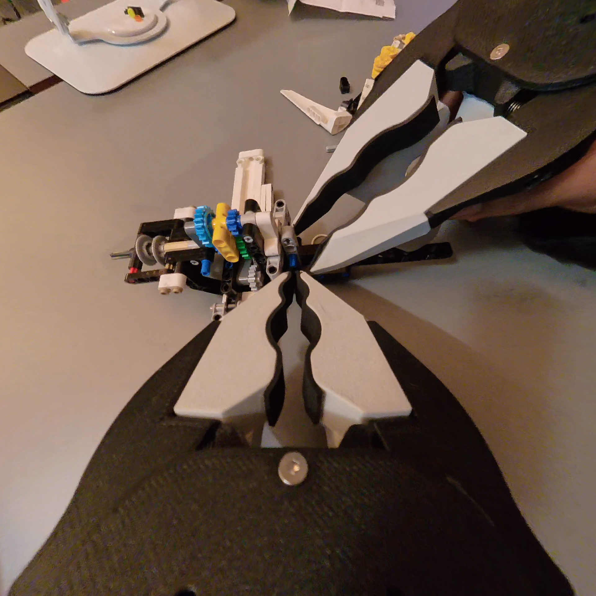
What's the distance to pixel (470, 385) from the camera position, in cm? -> 15.2
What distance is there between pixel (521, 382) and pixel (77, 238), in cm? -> 33.0
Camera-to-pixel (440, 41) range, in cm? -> 11.4
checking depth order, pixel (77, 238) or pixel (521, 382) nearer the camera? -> pixel (521, 382)
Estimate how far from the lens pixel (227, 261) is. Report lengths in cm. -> 15.2
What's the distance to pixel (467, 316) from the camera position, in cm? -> 16.8
